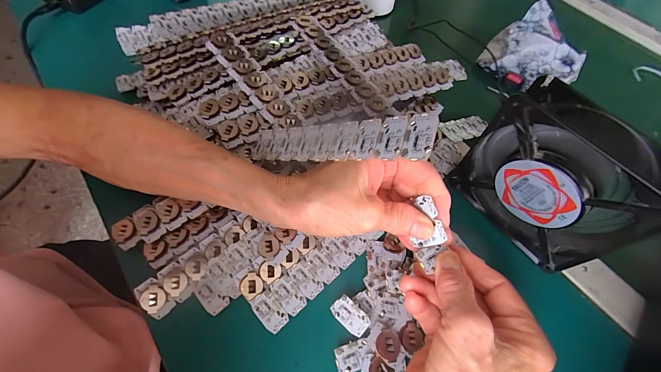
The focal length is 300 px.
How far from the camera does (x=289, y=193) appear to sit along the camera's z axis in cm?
20.8

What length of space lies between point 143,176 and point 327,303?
0.584ft

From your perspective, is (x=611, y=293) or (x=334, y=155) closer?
(x=334, y=155)

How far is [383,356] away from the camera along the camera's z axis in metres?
0.217

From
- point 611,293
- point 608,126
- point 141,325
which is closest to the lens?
point 608,126

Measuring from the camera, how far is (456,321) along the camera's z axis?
6.62 inches

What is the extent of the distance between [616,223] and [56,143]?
0.443 metres

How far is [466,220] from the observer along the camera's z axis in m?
0.303

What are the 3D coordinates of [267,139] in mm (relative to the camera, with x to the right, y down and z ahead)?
(-55, -41, 260)

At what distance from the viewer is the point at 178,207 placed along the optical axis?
256 millimetres

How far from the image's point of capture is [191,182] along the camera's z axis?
22.9cm

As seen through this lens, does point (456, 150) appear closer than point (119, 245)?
No

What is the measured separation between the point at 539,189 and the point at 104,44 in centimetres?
58.6

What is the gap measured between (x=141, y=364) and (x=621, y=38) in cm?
81.3

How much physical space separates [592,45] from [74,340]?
0.798 metres

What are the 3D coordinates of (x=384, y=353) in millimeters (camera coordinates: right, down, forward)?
(39, 122, 217)

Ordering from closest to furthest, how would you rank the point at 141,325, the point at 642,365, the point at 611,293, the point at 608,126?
1. the point at 608,126
2. the point at 642,365
3. the point at 611,293
4. the point at 141,325

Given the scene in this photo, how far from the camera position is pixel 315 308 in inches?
9.42

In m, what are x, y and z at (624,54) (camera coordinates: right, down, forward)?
(0.462, -0.206, 0.470)

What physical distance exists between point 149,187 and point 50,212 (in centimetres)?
117.3

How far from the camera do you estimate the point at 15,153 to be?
0.227 meters

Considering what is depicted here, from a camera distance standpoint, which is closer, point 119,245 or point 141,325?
point 119,245

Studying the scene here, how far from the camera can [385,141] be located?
18.2 cm
